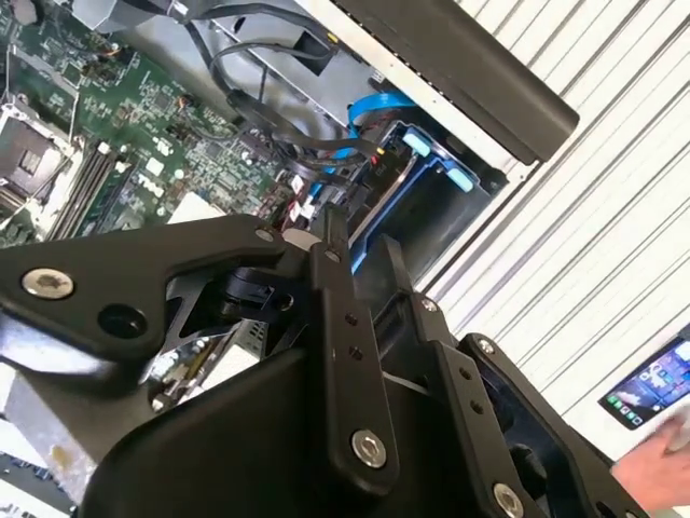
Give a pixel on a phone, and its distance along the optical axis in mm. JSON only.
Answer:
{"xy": [652, 390], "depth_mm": 548}

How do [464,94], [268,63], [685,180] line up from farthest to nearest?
[685,180] > [268,63] > [464,94]

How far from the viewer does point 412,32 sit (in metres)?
0.206

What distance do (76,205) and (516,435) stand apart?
16.79 inches

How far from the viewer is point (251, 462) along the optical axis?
0.205 feet

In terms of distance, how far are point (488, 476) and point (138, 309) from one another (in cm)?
6.4

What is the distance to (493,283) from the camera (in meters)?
0.423

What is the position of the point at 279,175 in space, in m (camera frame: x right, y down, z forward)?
(-0.057, -0.073, 0.383)

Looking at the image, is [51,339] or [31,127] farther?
[31,127]

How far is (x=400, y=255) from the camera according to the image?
147 mm

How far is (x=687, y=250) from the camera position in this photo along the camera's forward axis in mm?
390

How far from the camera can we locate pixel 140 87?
0.369 meters

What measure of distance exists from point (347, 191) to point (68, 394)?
20.4 centimetres

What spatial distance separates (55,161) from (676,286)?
0.596 metres

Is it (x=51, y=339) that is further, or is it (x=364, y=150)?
(x=364, y=150)

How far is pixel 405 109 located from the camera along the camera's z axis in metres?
0.234

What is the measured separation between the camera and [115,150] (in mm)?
377

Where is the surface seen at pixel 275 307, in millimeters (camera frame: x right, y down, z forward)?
(-17, 13, 109)
